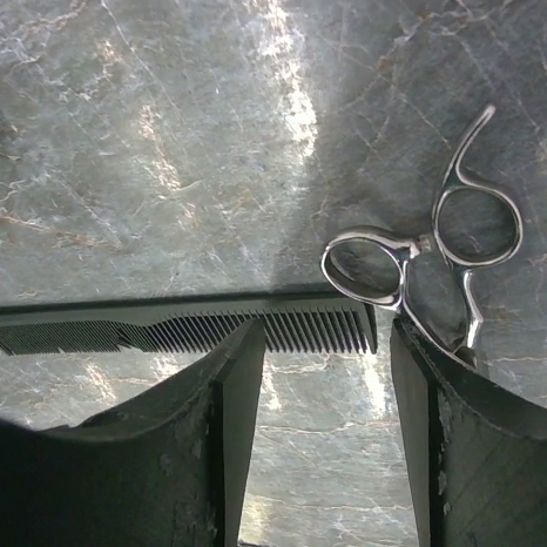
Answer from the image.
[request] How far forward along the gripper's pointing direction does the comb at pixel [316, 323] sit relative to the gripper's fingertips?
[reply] 0.006 m
